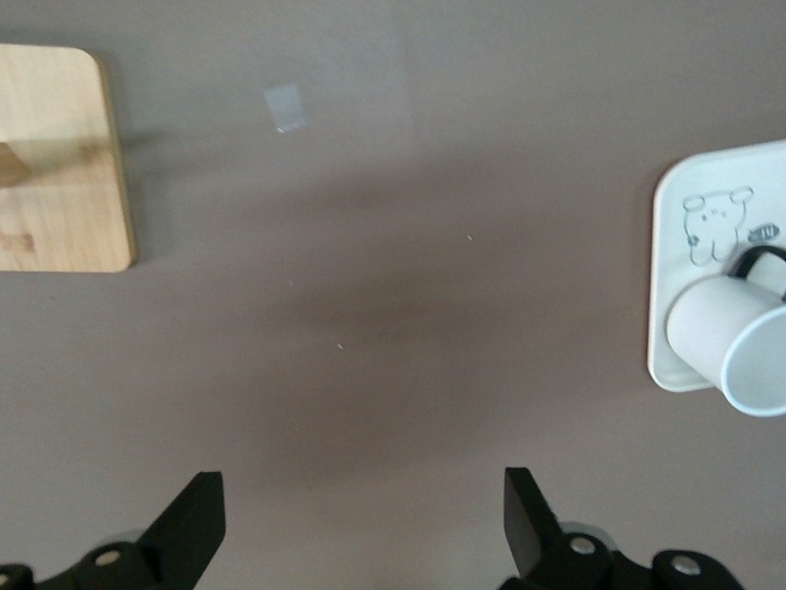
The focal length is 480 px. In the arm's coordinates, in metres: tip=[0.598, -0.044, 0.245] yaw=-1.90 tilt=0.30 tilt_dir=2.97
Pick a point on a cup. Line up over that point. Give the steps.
Cup: at (727, 320)
Spot straight below the gripper: (369, 263)
Offset right in the image ≈ 0.276 m
Offset up in the image ≈ -0.036 m
Image right, in the arm's axes = (cos(yaw), sin(yaw)) = (cos(-1.90), sin(-1.90)) = (-0.323, -0.946)
Image up, in the arm's axes = (-sin(yaw), cos(yaw)) = (0.946, -0.323)
Move = offset right · image right + offset up · image up = 0.276 · (-0.323, -0.946) + (-0.036) · (0.946, -0.323) = (-0.123, -0.249) m
New position = tip + move = (0.598, -0.044) + (-0.123, -0.249) = (0.475, -0.293) m
Length of the move = √((-0.123)² + (-0.249)²) = 0.278 m
Lined up before moving (within 0.02 m)? 0.278 ≥ 0.02, so no
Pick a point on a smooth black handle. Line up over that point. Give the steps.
Smooth black handle: at (749, 258)
Spot straight below the gripper: (369, 263)
Offset right in the image ≈ 0.317 m
Offset up in the image ≈ 0.000 m
Image right, in the arm's axes = (cos(yaw), sin(yaw)) = (cos(-1.90), sin(-1.90)) = (-0.323, -0.946)
Image up, in the arm's axes = (-sin(yaw), cos(yaw)) = (0.946, -0.323)
Move = offset right · image right + offset up · image up = 0.317 · (-0.323, -0.946) + 0.000 · (0.946, -0.323) = (-0.102, -0.300) m
New position = tip + move = (0.598, -0.044) + (-0.102, -0.300) = (0.496, -0.344) m
Length of the move = √((-0.102)² + (-0.300)²) = 0.317 m
Lined up before moving (within 0.02 m)? 0.317 ≥ 0.02, so no
